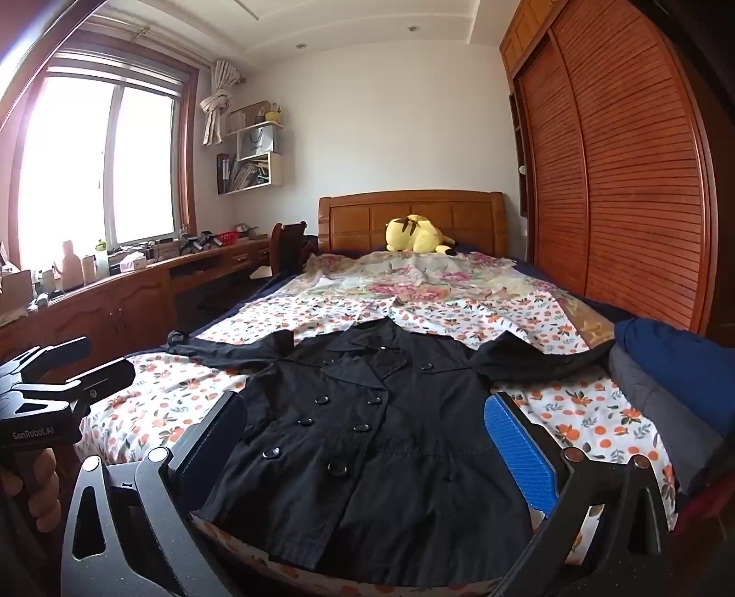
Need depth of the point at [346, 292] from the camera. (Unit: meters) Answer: 1.226m
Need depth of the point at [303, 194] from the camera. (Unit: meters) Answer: 2.134m
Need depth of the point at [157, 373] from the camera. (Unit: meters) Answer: 0.564m
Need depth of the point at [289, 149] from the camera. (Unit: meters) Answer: 2.023m
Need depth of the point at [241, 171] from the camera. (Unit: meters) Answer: 1.971m
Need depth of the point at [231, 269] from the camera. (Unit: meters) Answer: 1.669m
